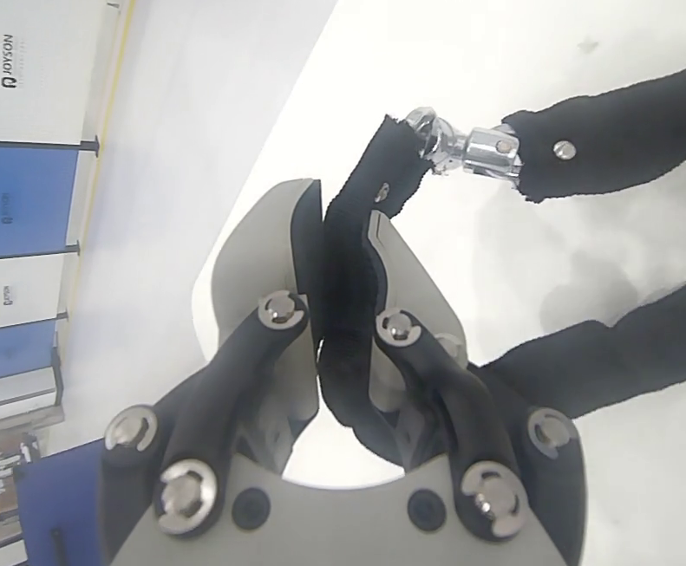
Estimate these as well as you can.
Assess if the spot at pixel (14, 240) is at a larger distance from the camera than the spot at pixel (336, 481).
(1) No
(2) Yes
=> 2
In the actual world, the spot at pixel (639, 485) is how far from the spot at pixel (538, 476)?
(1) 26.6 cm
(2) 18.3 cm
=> 2
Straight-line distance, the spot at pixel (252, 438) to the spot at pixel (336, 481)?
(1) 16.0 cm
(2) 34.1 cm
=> 2
